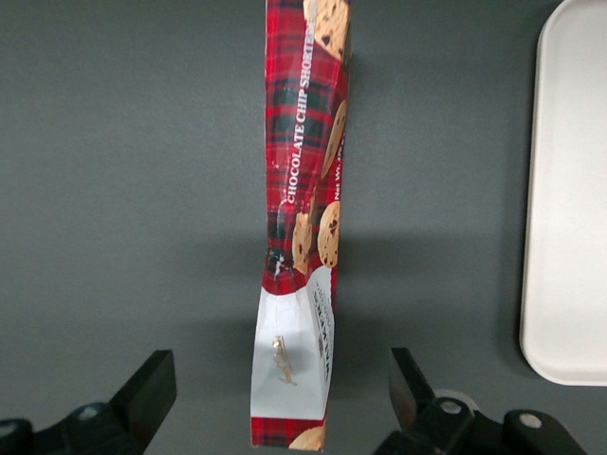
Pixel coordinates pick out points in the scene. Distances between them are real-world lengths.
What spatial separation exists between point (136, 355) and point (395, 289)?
0.207 m

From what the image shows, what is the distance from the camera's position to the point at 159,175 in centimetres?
27.2

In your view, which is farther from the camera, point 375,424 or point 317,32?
point 375,424

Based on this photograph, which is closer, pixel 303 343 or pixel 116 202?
pixel 303 343

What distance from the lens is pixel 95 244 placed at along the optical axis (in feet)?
0.918

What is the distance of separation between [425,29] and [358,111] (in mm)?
72

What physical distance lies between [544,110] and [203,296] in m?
0.277

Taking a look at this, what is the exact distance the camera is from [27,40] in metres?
0.267

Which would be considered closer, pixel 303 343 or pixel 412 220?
pixel 303 343

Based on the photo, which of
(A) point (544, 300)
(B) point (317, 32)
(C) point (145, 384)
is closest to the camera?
(C) point (145, 384)

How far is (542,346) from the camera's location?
0.883 ft

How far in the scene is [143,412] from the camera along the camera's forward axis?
0.120 meters

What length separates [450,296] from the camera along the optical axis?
27.2 centimetres

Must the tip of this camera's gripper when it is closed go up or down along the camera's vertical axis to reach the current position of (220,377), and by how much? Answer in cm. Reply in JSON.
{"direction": "down", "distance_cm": 6.1}

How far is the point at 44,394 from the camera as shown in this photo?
0.295 m

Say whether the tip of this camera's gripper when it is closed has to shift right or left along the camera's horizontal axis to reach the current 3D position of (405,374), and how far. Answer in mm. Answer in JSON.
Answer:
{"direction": "right", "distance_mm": 45}

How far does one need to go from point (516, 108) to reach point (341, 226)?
0.482 feet

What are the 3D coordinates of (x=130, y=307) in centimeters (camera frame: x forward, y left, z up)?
(28.3, 13.6, -5.8)

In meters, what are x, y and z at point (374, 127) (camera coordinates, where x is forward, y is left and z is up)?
(0.262, -0.048, 0.075)

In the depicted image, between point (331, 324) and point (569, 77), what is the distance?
0.233 metres

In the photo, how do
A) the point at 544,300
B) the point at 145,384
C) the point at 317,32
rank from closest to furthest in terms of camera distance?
the point at 145,384 < the point at 317,32 < the point at 544,300

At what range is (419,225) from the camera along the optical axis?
26.8cm

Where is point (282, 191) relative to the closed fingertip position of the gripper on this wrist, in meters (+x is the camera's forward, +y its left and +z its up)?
(0.014, -0.001, 0.072)

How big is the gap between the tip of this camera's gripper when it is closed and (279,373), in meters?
0.036

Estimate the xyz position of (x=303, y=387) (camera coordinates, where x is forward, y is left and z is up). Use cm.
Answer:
(19.4, 0.2, -8.2)

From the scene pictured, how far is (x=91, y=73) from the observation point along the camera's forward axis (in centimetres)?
26.7

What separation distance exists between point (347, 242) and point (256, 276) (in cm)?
7.2
